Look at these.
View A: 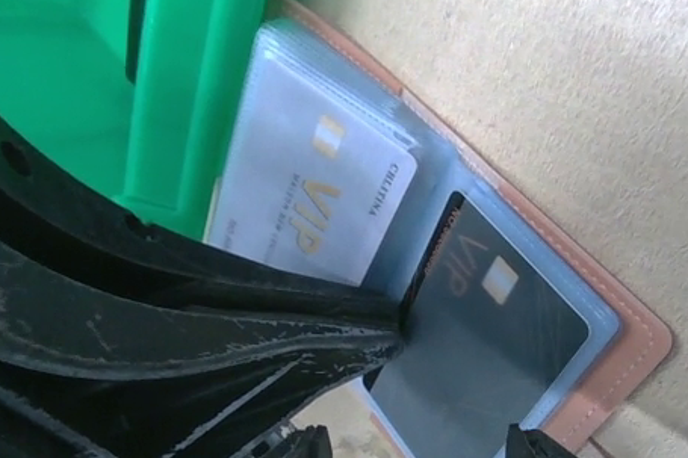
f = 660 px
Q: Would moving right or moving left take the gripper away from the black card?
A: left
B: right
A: A
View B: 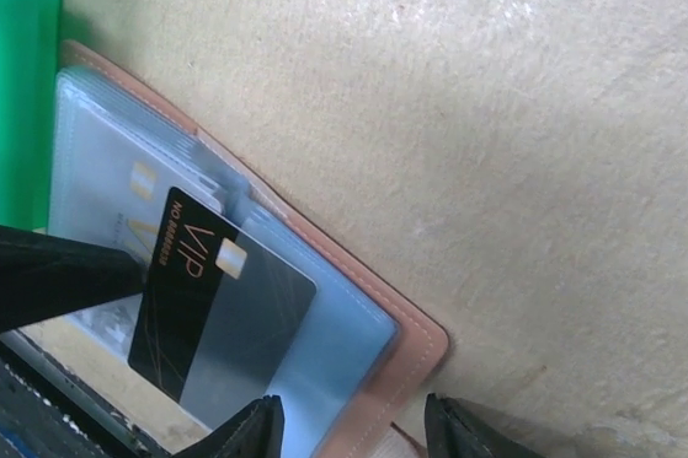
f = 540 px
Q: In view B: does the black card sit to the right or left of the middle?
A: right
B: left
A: B
